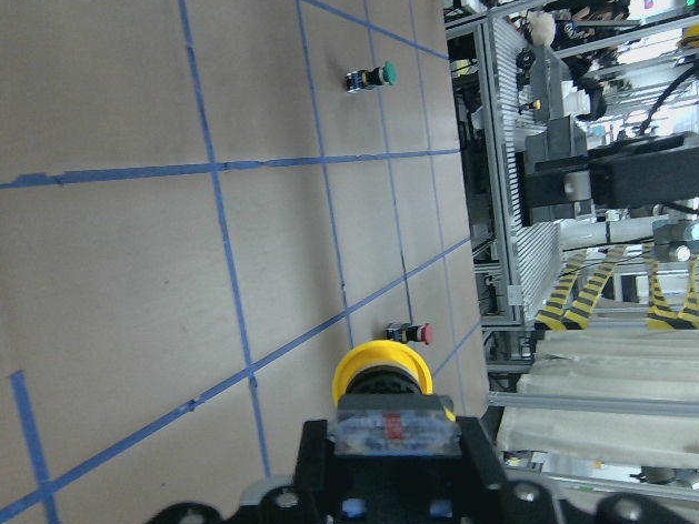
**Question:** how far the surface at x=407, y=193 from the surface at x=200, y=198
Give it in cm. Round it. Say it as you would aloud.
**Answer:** Fifty-eight centimetres

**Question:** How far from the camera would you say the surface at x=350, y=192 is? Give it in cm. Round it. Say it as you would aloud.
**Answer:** Eighty-five centimetres

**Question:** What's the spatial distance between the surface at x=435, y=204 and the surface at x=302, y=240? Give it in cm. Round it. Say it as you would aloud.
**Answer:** Fifty-six centimetres

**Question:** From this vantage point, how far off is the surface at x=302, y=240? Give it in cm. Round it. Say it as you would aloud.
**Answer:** Seventy-two centimetres

